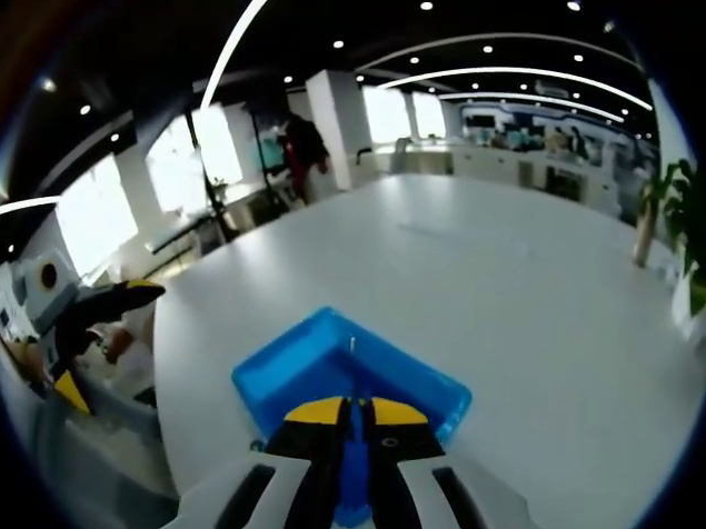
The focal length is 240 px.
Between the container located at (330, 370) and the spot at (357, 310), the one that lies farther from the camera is the spot at (357, 310).
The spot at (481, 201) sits 0.63 m from the camera.
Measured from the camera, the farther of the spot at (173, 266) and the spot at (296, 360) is the spot at (173, 266).
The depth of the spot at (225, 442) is 0.16 m.
